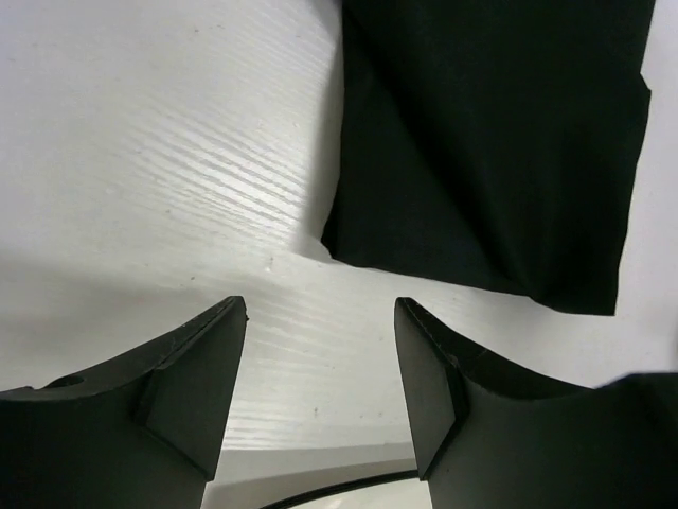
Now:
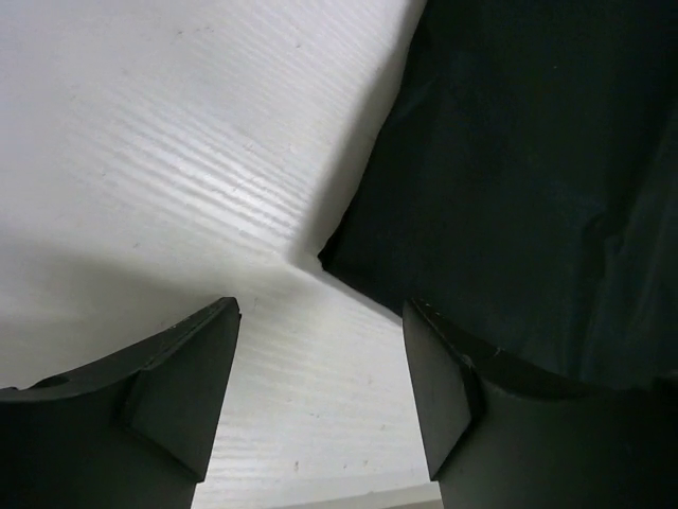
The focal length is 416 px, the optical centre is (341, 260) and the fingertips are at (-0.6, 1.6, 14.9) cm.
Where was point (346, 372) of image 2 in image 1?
[357, 332]
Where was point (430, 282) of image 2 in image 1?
[431, 256]
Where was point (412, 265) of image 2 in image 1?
[412, 242]
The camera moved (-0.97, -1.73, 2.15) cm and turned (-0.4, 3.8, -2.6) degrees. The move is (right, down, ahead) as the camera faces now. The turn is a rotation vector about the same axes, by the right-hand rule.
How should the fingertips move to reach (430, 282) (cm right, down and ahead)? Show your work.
Same point in image 1: (431, 256)
Lens distortion: small
Corrected for the turn = (431, 256) rotated by (0.4, -3.8, 2.6) degrees = (403, 257)
Disparity in x = 403 - 430 = -27 px
Pixels from centre = 403 - 341 = 62 px
Depth = (focal length × move right - pixels from centre × move ahead) / disparity = (416 × (-0.97) - 62 × 2.15) / (-27) = (-403.52 - 133.3) / (-27) = -536.82 / (-27) = 19.9 cm
Right of the camera = (x - centre x) × depth / focal length = (430 - 341) × 19.9 / 416 = 4.3 cm
Down from the camera = (y - centre y) × depth / focal length = (282 - 260) × 19.9 / 416 = 1.1 cm
Offset = (right, down, depth) - fingertips = (4.3, 1.1, 19.9) - (-0.6, 1.6, 14.9) = (4.9, -0.5, 5.0) cm
Would closing now pinch that exact spot? no
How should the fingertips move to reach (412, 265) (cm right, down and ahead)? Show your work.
Same point in image 1: (412, 242)
Lens distortion: small
Corrected for the turn = (412, 242) rotated by (0.4, -3.8, 2.6) degrees = (385, 242)
Disparity in x = 385 - 412 = -27 px
Pixels from centre = 385 - 341 = 44 px
Depth = (focal length × move right - pixels from centre × move ahead) / disparity = (416 × (-0.97) - 44 × 2.15) / (-27) = (-403.52 - 94.6) / (-27) = -498.12 / (-27) = 18.4 cm
Right of the camera = (x - centre x) × depth / focal length = (412 - 341) × 18.4 / 416 = 3.1 cm
Down from the camera = (y - centre y) × depth / focal length = (265 - 260) × 18.4 / 416 = 0.2 cm
Offset = (right, down, depth) - fingertips = (3.1, 0.2, 18.4) - (-0.6, 1.6, 14.9) = (3.7, -1.4, 3.5) cm
Would closing now pinch that exact spot? no
